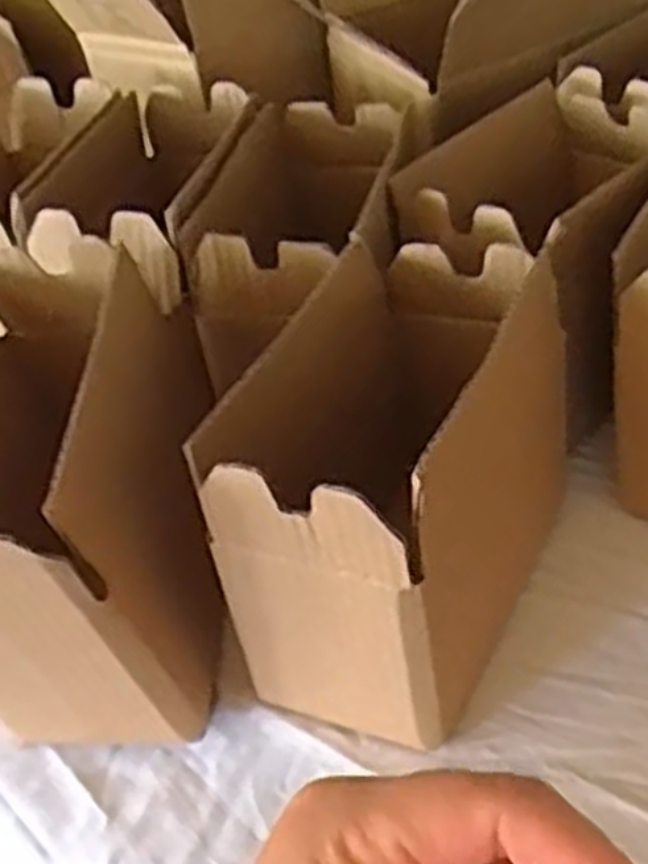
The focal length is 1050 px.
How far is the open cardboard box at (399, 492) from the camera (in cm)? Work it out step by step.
Edge pixels: (406, 243), (406, 747)
True size ~ 24.5 cm
Size in pixels = 747 - 243 = 504 px
Depth = focal length * true size / size in pixels = 1050 * 24.5 / 504 = 51.0 cm
